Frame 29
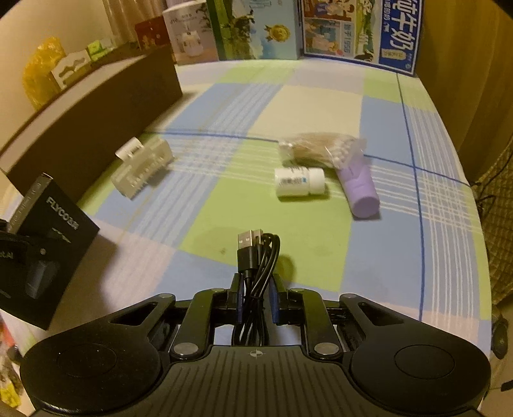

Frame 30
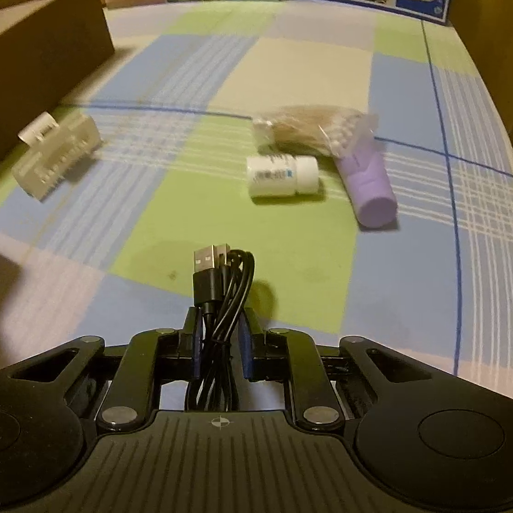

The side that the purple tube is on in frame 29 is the right.
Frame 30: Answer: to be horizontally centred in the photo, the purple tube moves left.
